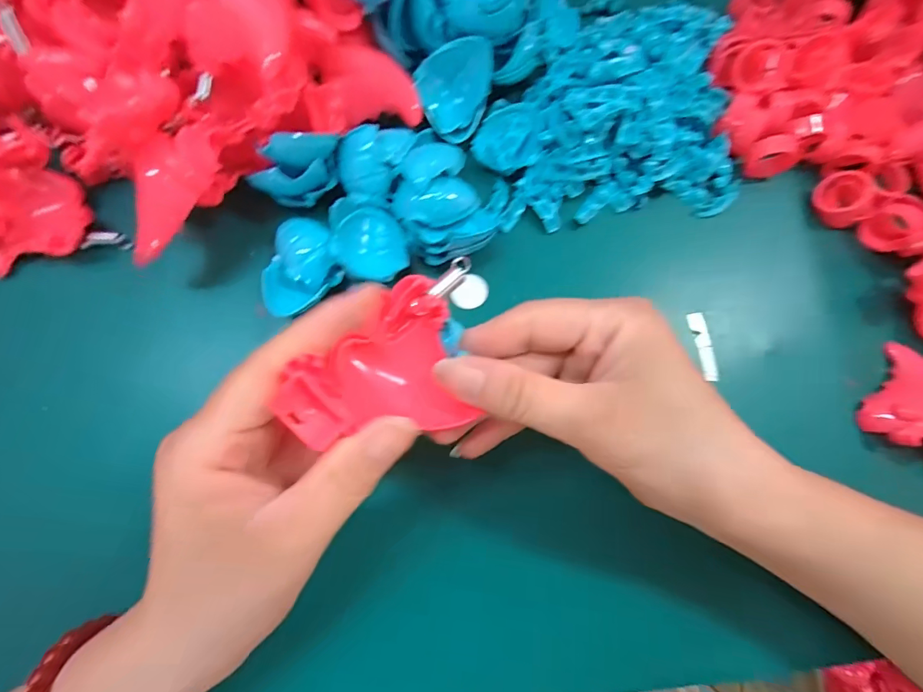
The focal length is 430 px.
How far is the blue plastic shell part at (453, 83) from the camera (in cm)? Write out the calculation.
Edge pixels: (458, 38), (458, 144)
Real size ≈ 6.2 cm
Apparent size = 144 - 38 = 106 px
Depth = focal length × real size / apparent size = 430 × 6.2 / 106 = 25.2 cm
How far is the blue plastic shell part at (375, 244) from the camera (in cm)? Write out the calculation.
Edge pixels: (331, 244), (407, 244)
Real size ≈ 4.1 cm
Apparent size = 407 - 331 = 76 px
Depth = focal length × real size / apparent size = 430 × 4.1 / 76 = 23.2 cm
